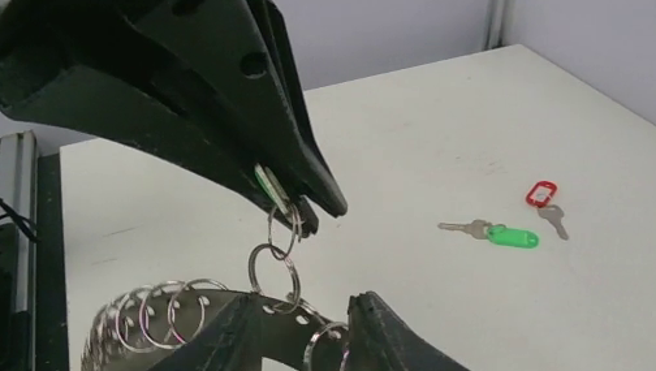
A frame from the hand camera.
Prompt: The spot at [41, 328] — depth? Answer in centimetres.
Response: 48.5 centimetres

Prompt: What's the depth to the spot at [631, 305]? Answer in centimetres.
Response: 48.2 centimetres

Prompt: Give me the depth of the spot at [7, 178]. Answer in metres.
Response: 0.668 metres

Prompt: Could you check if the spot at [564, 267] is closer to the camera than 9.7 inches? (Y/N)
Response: N

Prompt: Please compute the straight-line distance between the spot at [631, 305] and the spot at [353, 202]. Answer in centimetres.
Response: 27.9 centimetres

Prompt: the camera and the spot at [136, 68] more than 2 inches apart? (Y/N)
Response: Y

